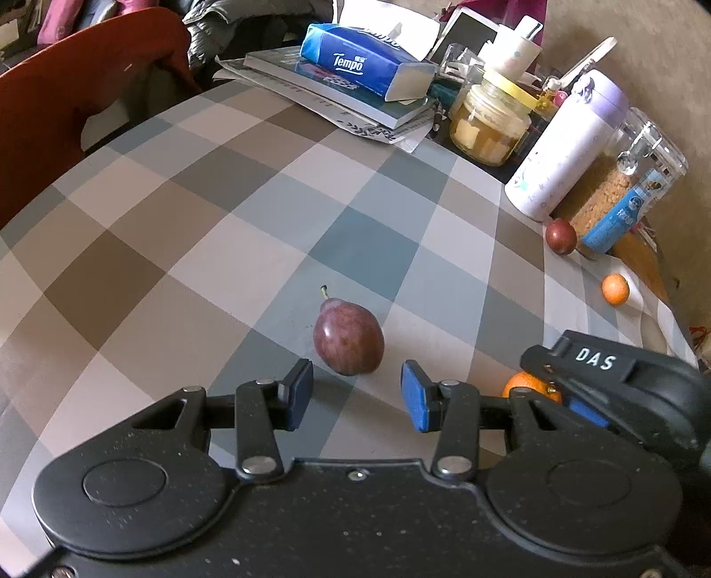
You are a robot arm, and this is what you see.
The spot at (288, 218) sits 22 centimetres from the camera.
The spot at (513, 134) sits 33 centimetres from the camera.
The spot at (394, 23) sits 33 centimetres from the camera.
The spot at (352, 428) sits 16 centimetres from the camera.
The spot at (330, 361) sits 15 centimetres from the camera.
The spot at (262, 404) sits 8 centimetres from the camera.
The distance between the camera and the spot at (149, 484) comes out to 5 centimetres.
